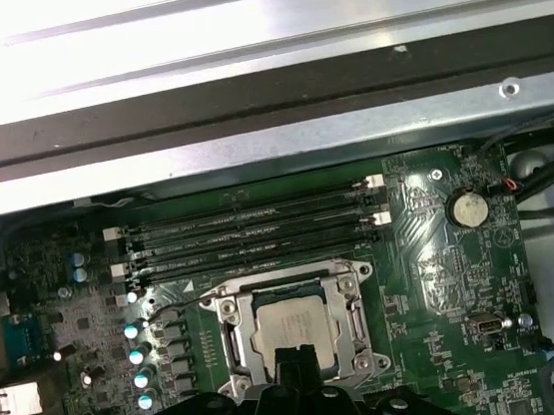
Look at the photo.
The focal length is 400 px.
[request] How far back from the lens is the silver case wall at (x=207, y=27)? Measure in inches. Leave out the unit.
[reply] 10.1
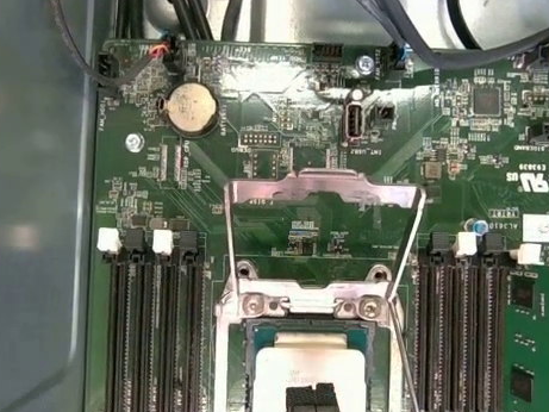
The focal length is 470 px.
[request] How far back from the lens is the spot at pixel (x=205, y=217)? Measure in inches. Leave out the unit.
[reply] 7.7
